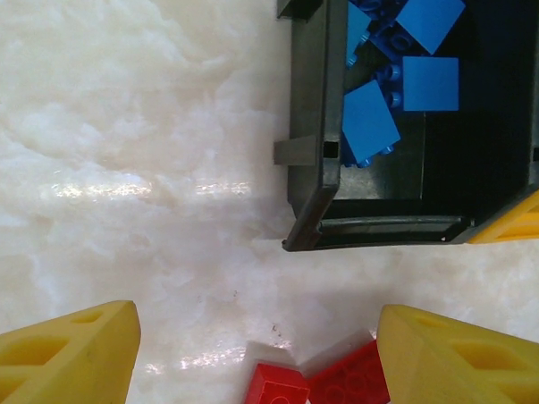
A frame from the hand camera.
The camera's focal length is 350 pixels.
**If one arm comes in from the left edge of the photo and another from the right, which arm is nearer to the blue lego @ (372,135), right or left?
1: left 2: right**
2

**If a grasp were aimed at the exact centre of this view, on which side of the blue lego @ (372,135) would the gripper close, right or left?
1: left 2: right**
1

